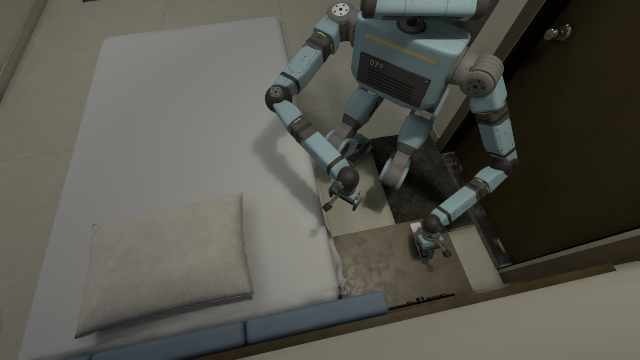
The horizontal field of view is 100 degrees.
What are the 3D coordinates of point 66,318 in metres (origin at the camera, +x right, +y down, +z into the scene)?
(-0.953, 0.521, 1.014)

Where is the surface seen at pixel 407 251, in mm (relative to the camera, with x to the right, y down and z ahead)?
(421, 344, 1297)

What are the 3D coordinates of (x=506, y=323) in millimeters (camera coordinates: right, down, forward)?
(161, 124, 232)

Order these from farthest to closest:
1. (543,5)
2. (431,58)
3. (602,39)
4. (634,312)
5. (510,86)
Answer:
(510,86), (543,5), (602,39), (431,58), (634,312)

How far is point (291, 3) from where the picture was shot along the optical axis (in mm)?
2892

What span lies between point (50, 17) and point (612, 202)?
4656 millimetres

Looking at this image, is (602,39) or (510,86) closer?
(602,39)

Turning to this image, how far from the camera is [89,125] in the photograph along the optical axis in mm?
1443

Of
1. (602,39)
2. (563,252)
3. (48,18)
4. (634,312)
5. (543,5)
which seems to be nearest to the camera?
(634,312)

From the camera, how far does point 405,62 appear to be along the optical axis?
968 mm

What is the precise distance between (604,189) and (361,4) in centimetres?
115.9

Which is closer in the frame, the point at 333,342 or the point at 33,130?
the point at 333,342

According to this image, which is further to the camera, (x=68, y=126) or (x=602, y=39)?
(x=68, y=126)

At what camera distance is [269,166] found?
131.7 cm

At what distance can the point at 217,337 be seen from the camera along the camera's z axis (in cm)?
58.8

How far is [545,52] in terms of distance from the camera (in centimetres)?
118.2

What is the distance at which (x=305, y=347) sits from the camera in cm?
46.0

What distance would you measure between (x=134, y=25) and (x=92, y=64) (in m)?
0.608

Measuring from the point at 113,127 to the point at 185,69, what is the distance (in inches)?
20.63

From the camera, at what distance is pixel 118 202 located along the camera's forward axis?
1233mm

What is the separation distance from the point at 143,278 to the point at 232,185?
50.0 cm

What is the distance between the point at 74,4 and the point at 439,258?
13.976ft

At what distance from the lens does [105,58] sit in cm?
169.0
